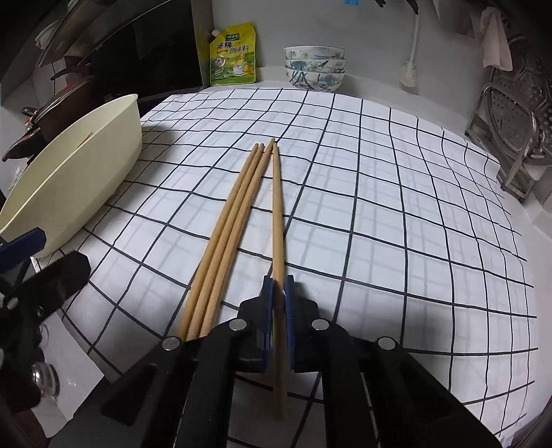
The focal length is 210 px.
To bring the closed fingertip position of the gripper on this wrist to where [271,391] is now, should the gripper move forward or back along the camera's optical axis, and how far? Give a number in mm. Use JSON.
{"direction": "back", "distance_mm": 38}

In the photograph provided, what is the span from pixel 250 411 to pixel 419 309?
123 millimetres

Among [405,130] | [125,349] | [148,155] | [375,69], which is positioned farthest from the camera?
[375,69]

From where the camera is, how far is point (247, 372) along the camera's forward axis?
63 mm

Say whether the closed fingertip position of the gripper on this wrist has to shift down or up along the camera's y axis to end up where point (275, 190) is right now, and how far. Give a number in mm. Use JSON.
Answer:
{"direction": "up", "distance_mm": 74}

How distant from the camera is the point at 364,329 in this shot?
0.110 meters

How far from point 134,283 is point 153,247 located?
3.3 centimetres

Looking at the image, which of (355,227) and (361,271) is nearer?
(361,271)

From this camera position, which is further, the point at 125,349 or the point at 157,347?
the point at 125,349

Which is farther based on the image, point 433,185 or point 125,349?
point 433,185

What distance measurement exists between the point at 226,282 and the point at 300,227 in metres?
0.066

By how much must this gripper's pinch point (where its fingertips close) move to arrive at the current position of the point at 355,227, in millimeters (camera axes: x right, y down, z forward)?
(59, -42, 26)

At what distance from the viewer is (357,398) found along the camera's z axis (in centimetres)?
4.2

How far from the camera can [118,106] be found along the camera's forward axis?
0.229 metres

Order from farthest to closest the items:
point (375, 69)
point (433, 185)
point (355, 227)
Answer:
point (375, 69) → point (433, 185) → point (355, 227)

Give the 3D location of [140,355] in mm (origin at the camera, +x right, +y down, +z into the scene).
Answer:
(-85, 76, 97)

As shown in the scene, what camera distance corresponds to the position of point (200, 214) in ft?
0.541

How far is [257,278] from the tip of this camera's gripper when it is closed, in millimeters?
17

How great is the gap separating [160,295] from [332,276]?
11.5 centimetres

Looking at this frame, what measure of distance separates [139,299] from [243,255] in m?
0.082

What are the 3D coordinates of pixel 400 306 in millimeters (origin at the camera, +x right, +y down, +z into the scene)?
(81, 47, 117)

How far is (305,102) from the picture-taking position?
292mm

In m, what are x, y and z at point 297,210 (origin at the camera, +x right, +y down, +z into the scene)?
(0.016, -0.020, 0.166)

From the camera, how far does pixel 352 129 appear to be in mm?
251

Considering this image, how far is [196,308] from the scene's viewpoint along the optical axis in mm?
116

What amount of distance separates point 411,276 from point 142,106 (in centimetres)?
69.1

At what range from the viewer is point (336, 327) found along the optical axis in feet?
0.247
